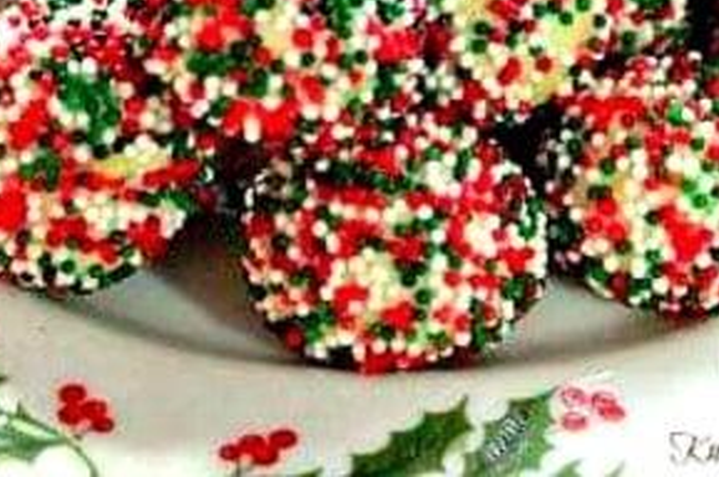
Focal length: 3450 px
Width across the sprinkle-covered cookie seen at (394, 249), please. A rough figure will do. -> 3 centimeters
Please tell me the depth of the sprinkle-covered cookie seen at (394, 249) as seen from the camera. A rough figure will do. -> 37 centimeters
